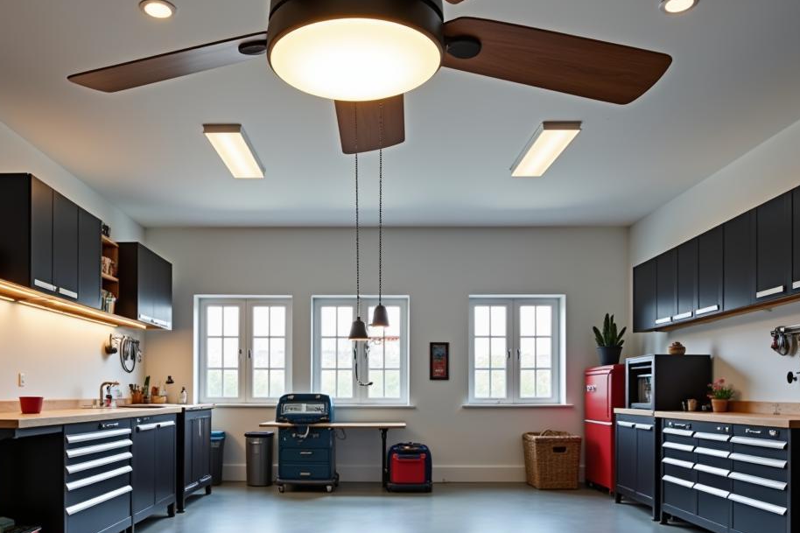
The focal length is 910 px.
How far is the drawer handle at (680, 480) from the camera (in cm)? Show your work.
Edge pixels: (662, 477), (693, 485)
Physical size ≈ 24.4 cm
Size in pixels = sqrt((693 - 662)^2 + (485 - 477)^2) = 32 px
Distance = focal length * physical size / size in pixels = 910 * 24.4 / 32 = 693.9 cm
